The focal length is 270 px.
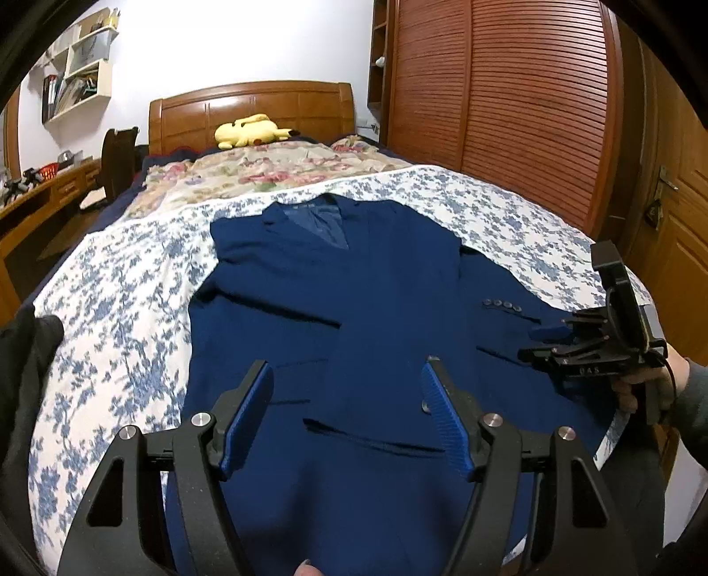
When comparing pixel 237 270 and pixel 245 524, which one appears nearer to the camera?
pixel 245 524

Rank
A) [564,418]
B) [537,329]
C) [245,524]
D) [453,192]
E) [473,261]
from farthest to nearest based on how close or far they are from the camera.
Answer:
[453,192]
[473,261]
[537,329]
[564,418]
[245,524]

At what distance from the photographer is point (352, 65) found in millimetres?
1457

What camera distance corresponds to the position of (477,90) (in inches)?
31.68

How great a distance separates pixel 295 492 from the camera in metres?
0.142

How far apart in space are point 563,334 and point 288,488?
0.318 m

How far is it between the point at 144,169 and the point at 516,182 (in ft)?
5.963

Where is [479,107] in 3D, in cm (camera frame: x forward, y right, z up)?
(84.0, 56.1, 81.3)

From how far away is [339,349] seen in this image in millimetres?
252

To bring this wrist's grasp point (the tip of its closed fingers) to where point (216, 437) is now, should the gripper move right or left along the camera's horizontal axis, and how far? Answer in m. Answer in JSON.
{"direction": "left", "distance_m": 0.039}

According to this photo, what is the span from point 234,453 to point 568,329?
0.336 metres

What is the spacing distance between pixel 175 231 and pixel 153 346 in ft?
1.148

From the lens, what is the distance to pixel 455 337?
272 millimetres

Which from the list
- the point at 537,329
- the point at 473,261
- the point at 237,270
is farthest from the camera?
the point at 473,261

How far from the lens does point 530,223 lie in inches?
22.77

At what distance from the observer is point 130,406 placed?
18.4 cm

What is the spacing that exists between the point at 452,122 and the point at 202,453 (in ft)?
4.567

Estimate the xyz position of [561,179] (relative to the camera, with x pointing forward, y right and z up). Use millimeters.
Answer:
(641, 723, 404)

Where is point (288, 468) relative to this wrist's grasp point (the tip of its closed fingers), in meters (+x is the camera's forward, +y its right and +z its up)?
(0.026, -0.039, -0.078)

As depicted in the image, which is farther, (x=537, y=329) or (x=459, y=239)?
(x=459, y=239)

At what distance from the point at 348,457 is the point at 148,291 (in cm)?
36.3

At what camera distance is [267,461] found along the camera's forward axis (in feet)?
0.518

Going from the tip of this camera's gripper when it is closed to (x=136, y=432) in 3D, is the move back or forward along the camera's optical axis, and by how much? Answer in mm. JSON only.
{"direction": "back", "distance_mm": 70}

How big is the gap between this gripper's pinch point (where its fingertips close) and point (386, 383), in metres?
0.106

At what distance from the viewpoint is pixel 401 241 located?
1.509 feet

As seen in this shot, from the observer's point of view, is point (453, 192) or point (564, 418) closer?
point (564, 418)

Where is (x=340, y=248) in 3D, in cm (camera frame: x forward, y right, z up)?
(43.1, -1.1, 8.1)
